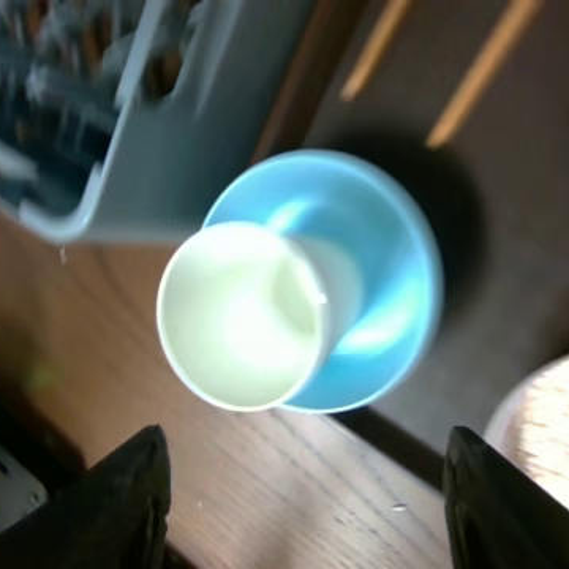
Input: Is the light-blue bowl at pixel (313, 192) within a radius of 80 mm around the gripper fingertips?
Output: No
